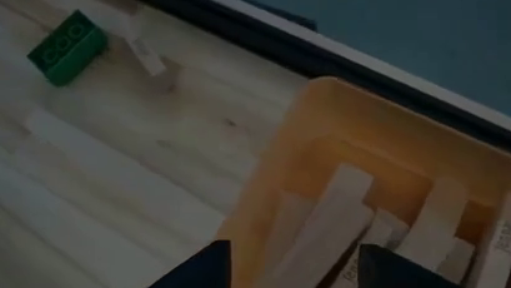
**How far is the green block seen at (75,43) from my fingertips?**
33.7 cm, roughly.

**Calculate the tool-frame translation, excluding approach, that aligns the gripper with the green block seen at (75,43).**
The gripper should go 17.6 cm to the left and 5.0 cm up.

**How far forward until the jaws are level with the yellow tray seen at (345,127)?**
Roughly 20.8 cm.

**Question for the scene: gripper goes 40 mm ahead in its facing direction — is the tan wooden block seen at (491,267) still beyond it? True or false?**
true

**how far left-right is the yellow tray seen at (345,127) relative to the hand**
5.2 cm to the right, roughly.

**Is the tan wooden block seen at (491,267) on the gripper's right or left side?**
Right, no doubt.

